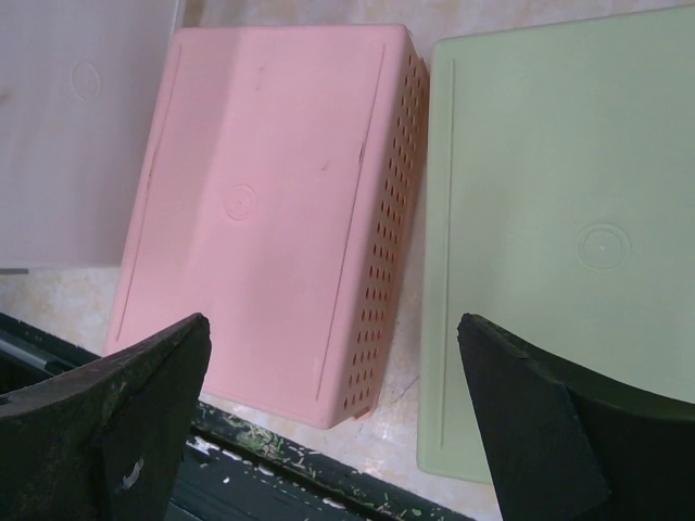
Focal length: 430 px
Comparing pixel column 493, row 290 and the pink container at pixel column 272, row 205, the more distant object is the pink container at pixel column 272, row 205.
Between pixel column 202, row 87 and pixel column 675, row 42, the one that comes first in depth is pixel column 675, row 42.
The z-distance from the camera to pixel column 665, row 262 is twenty-two centimetres.
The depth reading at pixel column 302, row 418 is twenty-seven centimetres.
